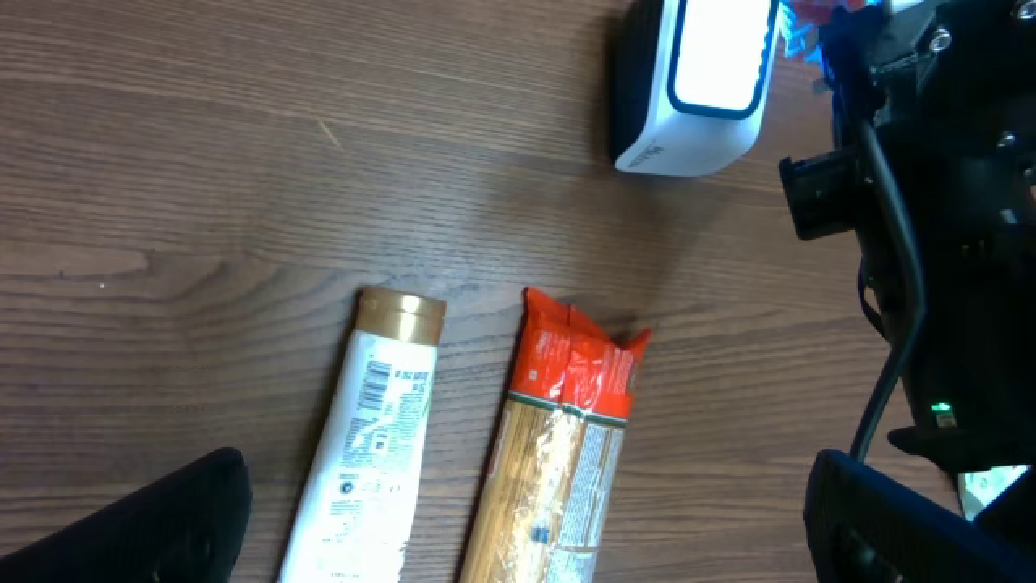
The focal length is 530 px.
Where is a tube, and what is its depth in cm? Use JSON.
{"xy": [358, 507], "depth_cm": 28.6}
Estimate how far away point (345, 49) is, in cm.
32.6
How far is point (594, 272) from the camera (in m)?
0.376
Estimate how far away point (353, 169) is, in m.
0.324
